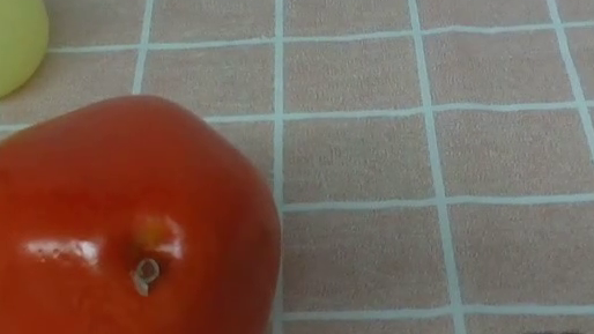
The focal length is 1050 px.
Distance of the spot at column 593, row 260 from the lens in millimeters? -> 298 millimeters
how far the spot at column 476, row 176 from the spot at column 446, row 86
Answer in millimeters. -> 42 millimeters
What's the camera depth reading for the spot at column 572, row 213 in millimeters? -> 310 millimeters
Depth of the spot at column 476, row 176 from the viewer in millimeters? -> 322 millimeters
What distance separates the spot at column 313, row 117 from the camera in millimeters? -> 343 millimeters
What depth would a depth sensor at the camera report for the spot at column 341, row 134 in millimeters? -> 337 millimeters
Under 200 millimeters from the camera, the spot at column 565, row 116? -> no
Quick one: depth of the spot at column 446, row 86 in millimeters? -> 351 millimeters
